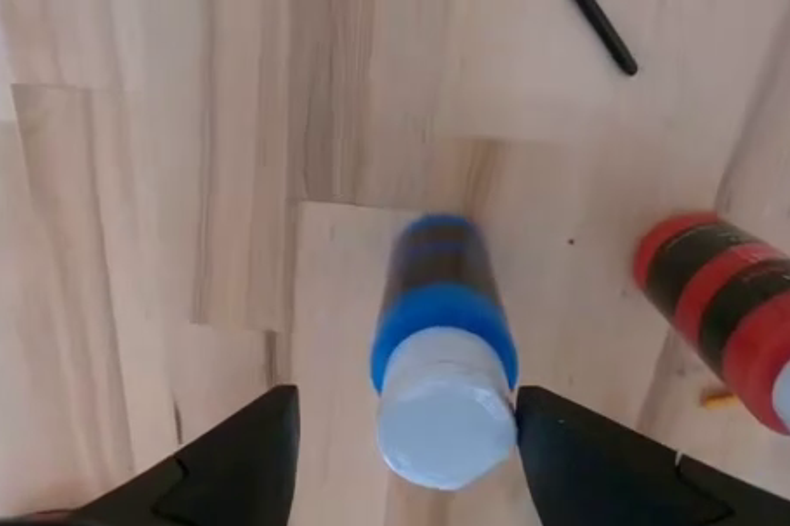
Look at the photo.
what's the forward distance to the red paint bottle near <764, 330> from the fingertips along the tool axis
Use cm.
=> 2.0 centimetres
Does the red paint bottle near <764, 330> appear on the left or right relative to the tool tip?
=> Right
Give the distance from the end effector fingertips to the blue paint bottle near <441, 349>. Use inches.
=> 0.6 inches
